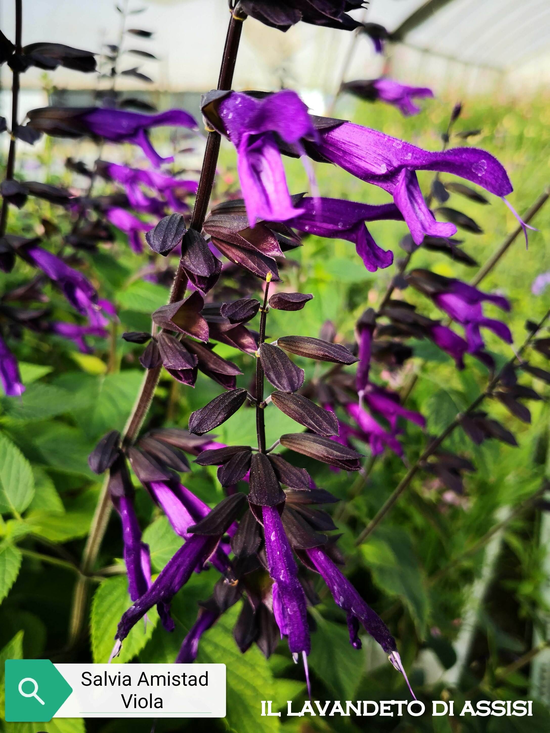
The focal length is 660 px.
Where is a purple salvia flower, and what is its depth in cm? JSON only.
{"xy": [403, 168], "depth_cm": 13.8}
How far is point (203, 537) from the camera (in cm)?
15.7
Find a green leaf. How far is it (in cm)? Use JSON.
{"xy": [397, 572], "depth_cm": 25.8}
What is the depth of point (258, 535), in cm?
15.2
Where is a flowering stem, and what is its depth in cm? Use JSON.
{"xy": [155, 374], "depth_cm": 17.6}
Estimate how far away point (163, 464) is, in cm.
18.0
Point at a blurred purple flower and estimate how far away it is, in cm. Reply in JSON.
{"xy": [108, 124], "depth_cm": 20.4}
